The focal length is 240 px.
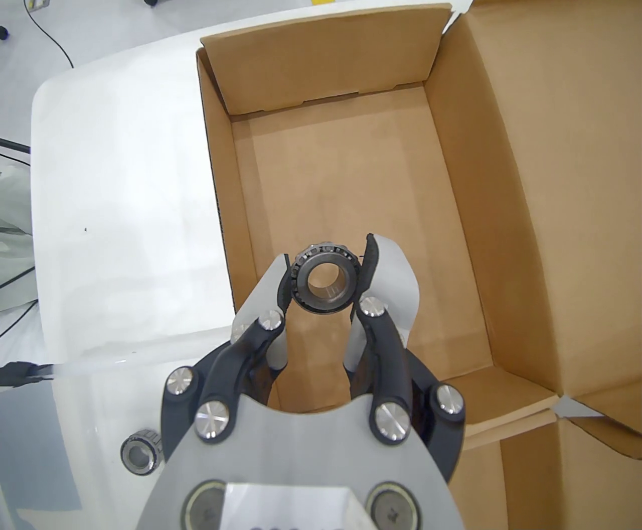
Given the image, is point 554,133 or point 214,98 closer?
point 554,133

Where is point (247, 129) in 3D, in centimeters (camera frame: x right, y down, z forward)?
(-6.4, -12.0, 23.3)

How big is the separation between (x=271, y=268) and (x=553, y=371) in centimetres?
20.5

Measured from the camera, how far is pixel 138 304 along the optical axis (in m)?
0.226

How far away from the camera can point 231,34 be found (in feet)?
0.559

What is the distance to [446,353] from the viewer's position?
211 mm

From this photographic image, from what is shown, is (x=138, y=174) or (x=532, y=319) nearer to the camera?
(x=532, y=319)

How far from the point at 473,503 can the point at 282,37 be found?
17.27 inches

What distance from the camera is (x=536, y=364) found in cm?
16.4

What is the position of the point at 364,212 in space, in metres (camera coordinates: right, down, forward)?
(0.048, -0.038, 0.224)

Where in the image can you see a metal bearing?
(324, 284)

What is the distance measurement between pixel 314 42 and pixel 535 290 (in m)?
0.250

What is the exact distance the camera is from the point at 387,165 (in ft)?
0.748

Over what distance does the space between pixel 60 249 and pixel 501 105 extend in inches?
16.41

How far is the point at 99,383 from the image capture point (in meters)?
0.220

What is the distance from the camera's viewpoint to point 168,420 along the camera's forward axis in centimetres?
6.2

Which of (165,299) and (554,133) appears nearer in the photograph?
(554,133)

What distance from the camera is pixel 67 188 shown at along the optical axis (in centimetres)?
23.9
